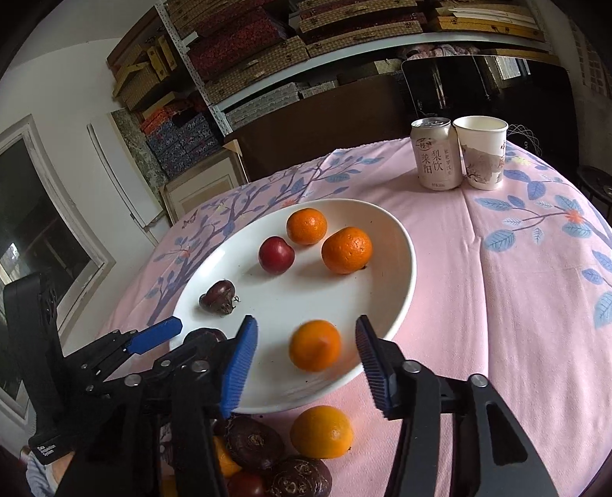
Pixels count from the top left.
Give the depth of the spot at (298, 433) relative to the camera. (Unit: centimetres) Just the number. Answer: 10.7
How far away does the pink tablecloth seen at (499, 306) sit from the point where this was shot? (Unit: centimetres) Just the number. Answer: 13.3
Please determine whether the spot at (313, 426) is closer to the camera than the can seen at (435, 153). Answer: yes
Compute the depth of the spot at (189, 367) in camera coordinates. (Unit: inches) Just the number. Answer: 2.7
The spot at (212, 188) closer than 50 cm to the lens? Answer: no
